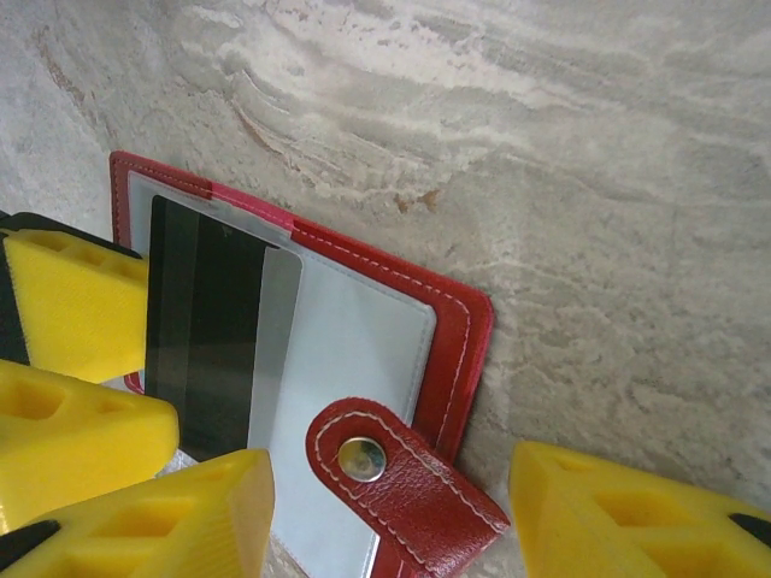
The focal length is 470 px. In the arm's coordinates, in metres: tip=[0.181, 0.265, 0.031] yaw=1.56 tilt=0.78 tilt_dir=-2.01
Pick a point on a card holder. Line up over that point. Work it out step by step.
Card holder: at (435, 355)
Where the gripper would land: (398, 464)
Error right in the image ~ 0.002 m
Error up in the image ~ 0.021 m
Image right, in the arm's axes = (cos(yaw), sin(yaw)) = (cos(1.56), sin(1.56)) = (0.011, 1.000)
Image up, in the arm's axes = (-sin(yaw), cos(yaw)) = (-1.000, 0.011)
Move = error right * image right + error up * image up = 0.002 * (0.011, 1.000) + 0.021 * (-1.000, 0.011) = (-0.021, 0.002) m
Goal = tip + move = (0.181, 0.265) + (-0.021, 0.002) = (0.160, 0.267) m
Length of the move = sqrt((-0.021)**2 + 0.002**2) = 0.021 m
Lined up before the move (within 0.02 m)? 0.021 >= 0.02, so no
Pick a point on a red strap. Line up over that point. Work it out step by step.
Red strap: at (424, 508)
Where the gripper would land: (398, 464)
Error right in the image ~ 0.004 m
Error up in the image ~ -0.009 m
Image right, in the arm's axes = (cos(yaw), sin(yaw)) = (cos(1.56), sin(1.56)) = (0.011, 1.000)
Image up, in the arm's axes = (-sin(yaw), cos(yaw)) = (-1.000, 0.011)
Move = error right * image right + error up * image up = 0.004 * (0.011, 1.000) + (-0.009) * (-1.000, 0.011) = (0.009, 0.004) m
Goal = tip + move = (0.181, 0.265) + (0.009, 0.004) = (0.190, 0.269) m
Length of the move = sqrt(0.009**2 + 0.004**2) = 0.010 m
Lined up before the move (within 0.02 m)? 0.010 < 0.02, so yes
